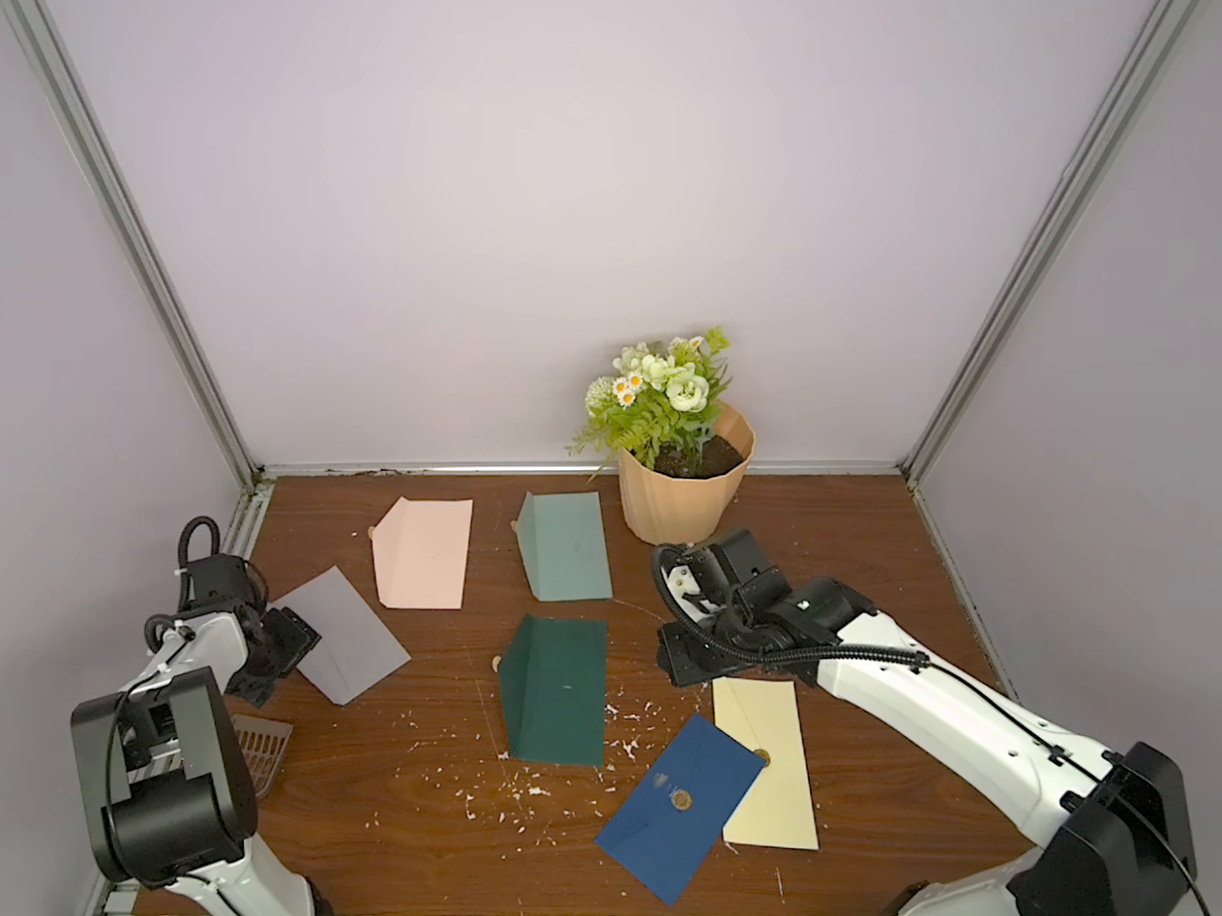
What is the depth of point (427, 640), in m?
1.028
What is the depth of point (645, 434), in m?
0.870
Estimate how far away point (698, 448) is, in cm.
107.6
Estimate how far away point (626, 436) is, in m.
0.862
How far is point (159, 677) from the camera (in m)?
0.532
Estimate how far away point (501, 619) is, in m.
1.046
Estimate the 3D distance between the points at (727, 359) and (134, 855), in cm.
85.4
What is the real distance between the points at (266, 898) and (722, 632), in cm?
45.9
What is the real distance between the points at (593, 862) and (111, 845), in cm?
53.4
